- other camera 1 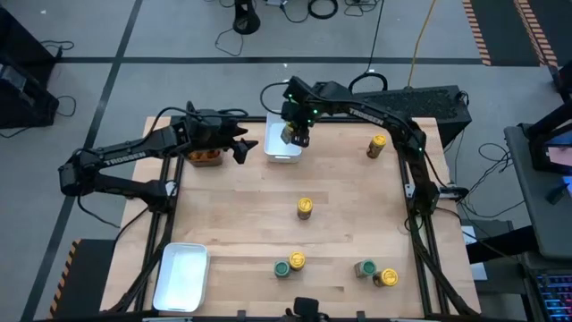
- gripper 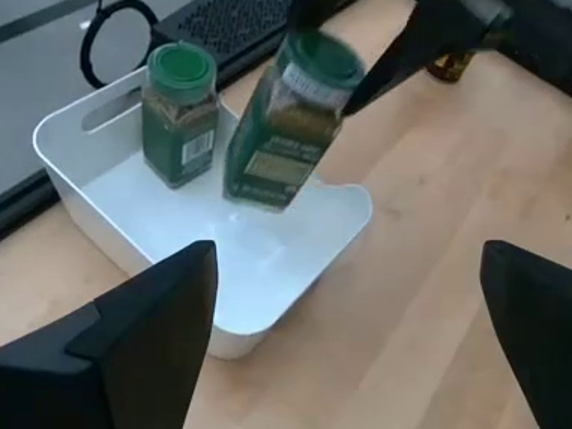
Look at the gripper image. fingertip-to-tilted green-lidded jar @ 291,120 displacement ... 1.6 cm to the left, 0.2 cm up and 14.5 cm forward
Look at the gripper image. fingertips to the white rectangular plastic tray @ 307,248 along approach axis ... 24.9 cm
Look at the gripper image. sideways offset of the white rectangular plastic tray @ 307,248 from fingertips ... 0.8 cm to the left
